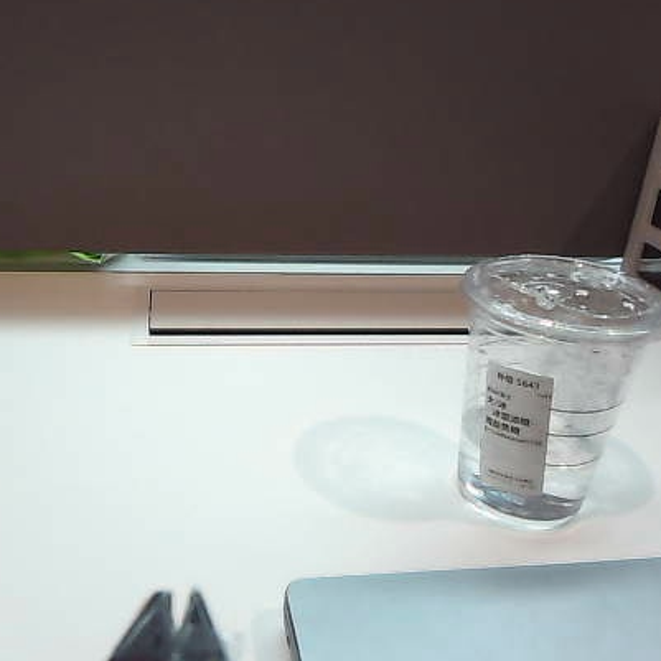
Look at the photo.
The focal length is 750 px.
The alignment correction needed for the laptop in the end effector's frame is 0.162 meters right and 0.174 meters down.
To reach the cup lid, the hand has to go right.
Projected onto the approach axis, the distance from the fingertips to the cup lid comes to 0.250 meters.
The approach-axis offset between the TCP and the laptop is 0.138 meters.
